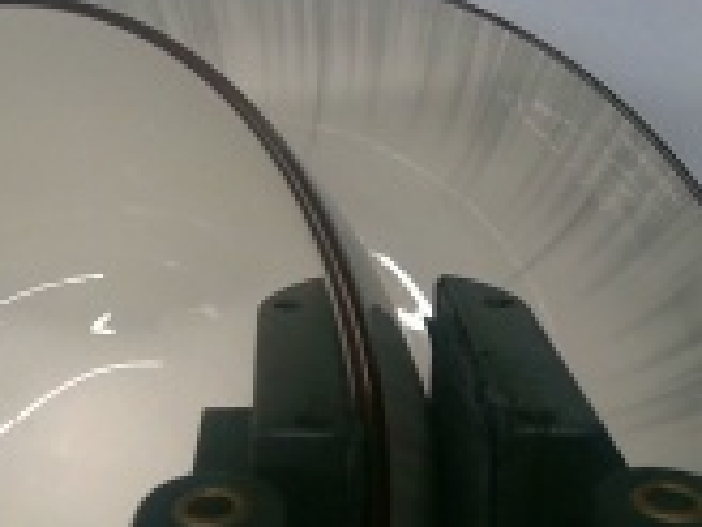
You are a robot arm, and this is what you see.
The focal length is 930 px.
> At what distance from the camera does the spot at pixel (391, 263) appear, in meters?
Approximately 0.162 m.
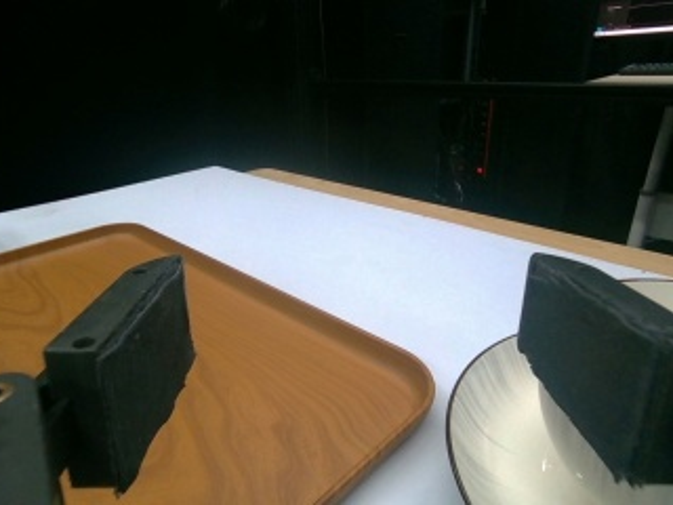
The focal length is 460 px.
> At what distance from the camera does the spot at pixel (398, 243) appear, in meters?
Approximately 0.430 m.
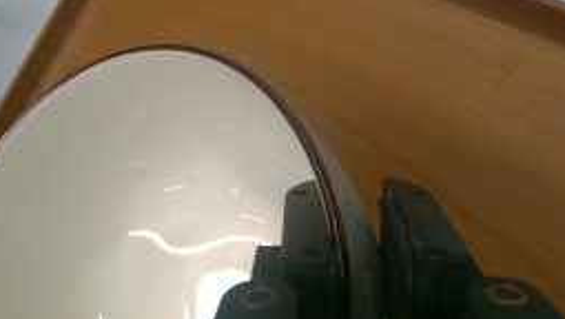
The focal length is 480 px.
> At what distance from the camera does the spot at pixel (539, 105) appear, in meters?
Approximately 0.153 m.
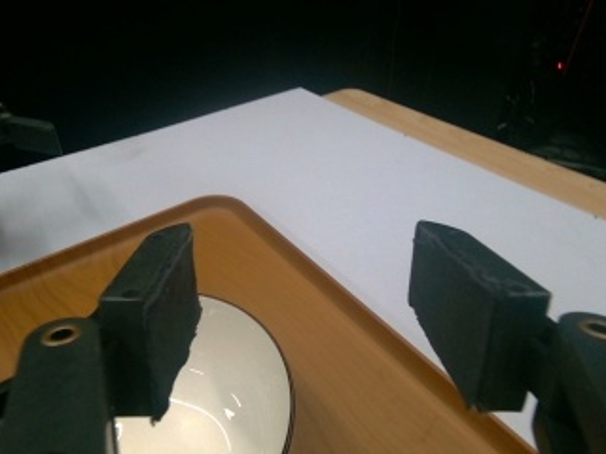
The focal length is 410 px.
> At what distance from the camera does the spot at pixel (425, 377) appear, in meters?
Approximately 0.231 m.
